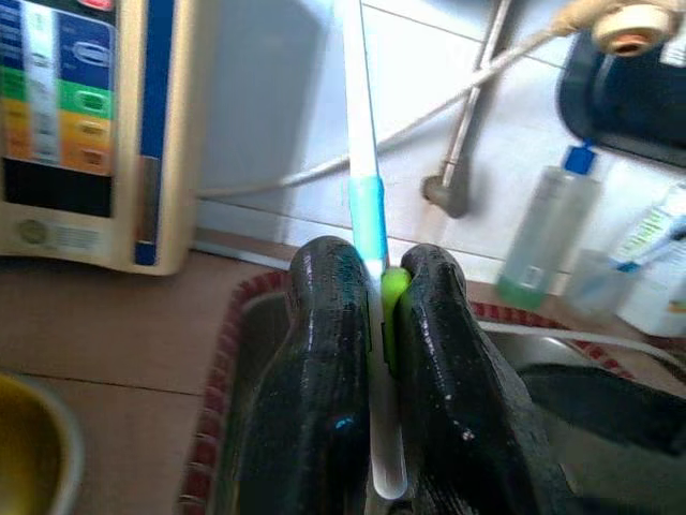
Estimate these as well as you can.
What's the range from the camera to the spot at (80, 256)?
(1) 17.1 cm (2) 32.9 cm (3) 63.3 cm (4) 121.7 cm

(2)

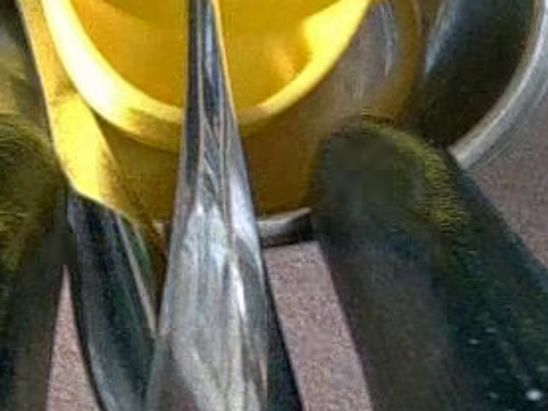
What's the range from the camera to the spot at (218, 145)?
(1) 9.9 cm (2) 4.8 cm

(1)

